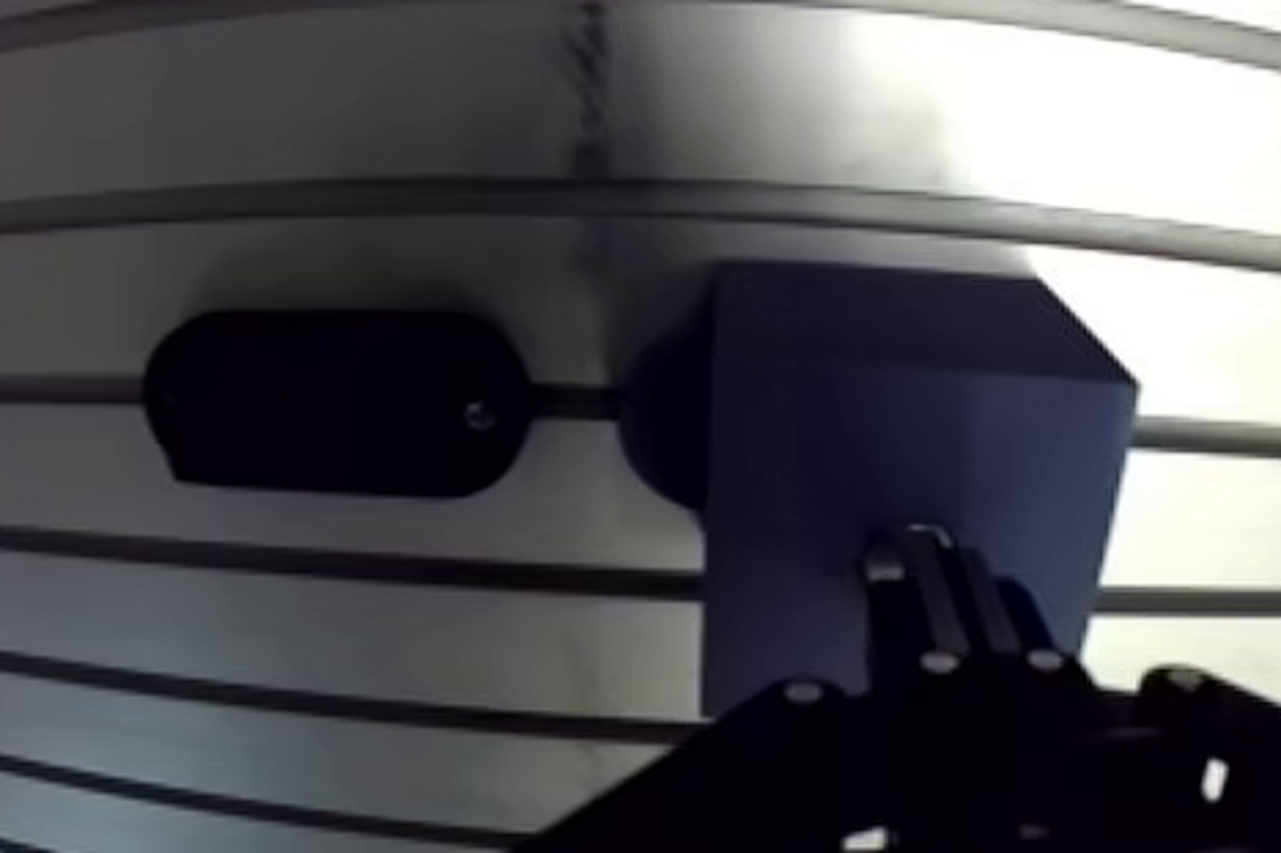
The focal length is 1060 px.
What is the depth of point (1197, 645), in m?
0.284
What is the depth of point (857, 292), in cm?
21.4
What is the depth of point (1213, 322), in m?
0.240
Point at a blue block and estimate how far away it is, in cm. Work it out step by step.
Pixel: (920, 393)
Endpoints: (706, 488), (1114, 501)
Apparent size = sqrt((1114 - 706)^2 + (501 - 488)^2) = 408 px
True size ≈ 7.3 cm
Distance from the camera = focal length * true size / apparent size = 1060 * 7.3 / 408 = 19.0 cm
